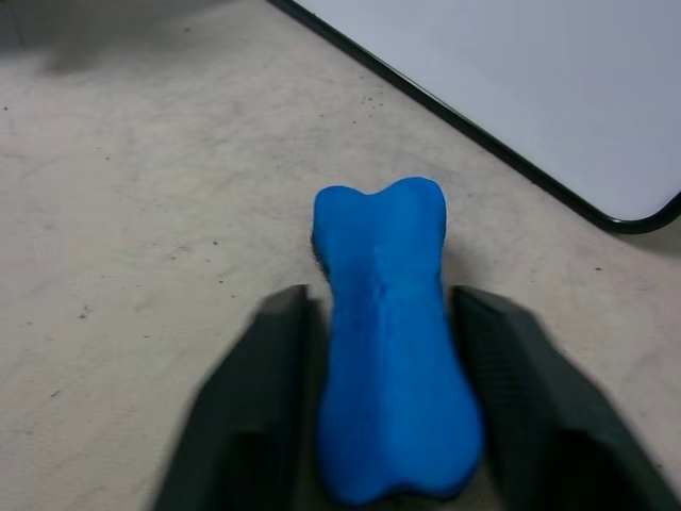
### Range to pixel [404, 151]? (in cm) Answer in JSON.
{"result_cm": 15}

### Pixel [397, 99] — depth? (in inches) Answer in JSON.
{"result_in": 7}

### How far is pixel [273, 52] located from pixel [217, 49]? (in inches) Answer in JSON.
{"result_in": 1}

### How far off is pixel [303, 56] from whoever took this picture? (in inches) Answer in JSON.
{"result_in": 7}

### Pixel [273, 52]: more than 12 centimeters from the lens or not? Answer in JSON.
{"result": true}

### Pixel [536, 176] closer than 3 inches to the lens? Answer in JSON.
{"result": false}

